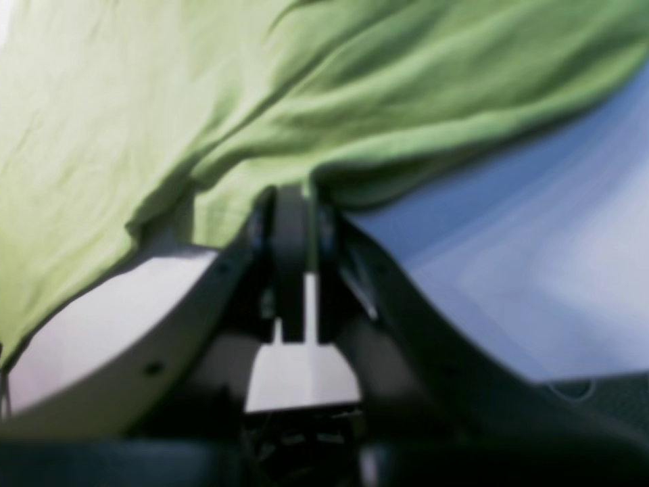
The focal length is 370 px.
- what depth is point (435, 282) at
I need it in inches. Number only.
= 4.5
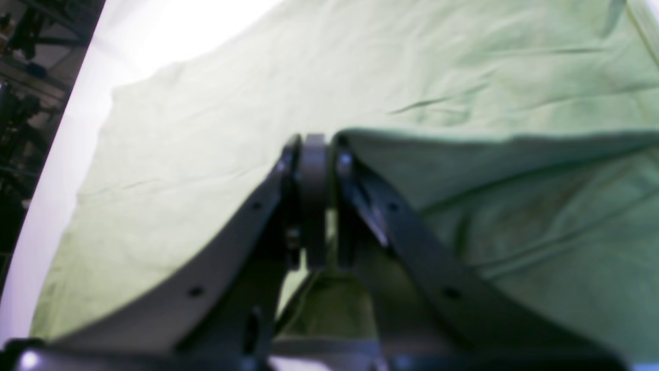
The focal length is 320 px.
- what depth is point (146, 249) at
I need it in inches. Number only.
= 12.6
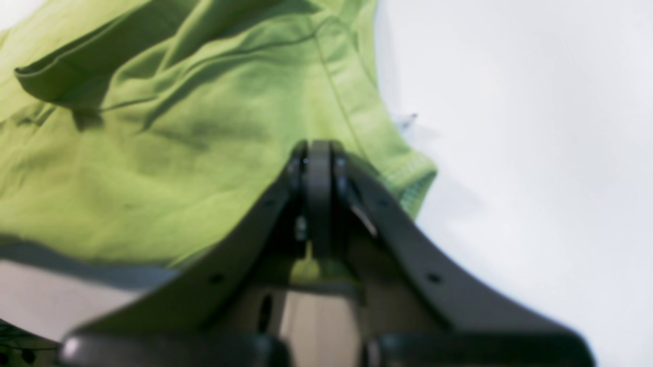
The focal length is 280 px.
- what depth is point (508, 160) at
I need it in inches. Number only.
= 4.5
